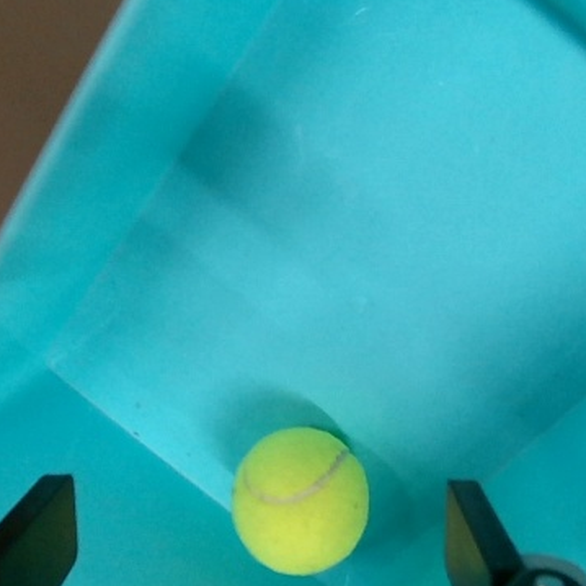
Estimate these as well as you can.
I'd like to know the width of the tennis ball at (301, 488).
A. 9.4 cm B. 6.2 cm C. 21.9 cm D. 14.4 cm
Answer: B
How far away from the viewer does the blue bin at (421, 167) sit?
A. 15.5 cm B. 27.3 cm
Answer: B
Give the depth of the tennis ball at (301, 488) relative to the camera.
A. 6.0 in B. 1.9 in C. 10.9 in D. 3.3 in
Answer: C
